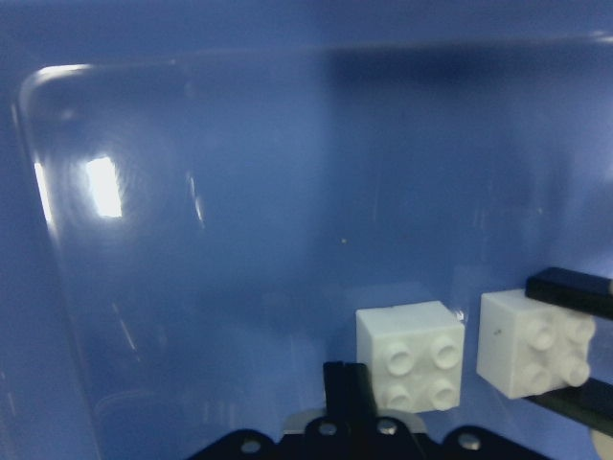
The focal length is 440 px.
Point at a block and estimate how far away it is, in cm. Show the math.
Position in the image: (409, 344)
Endpoints: (356, 356), (462, 356)
Size in the image = 462 − 356 = 106 px
Real size ≈ 3.6 cm
Distance = focal length × real size ÷ size in the image = 440 × 3.6 ÷ 106 = 14.9 cm
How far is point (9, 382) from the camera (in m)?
0.142
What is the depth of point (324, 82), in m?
0.136
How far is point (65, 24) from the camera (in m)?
0.113
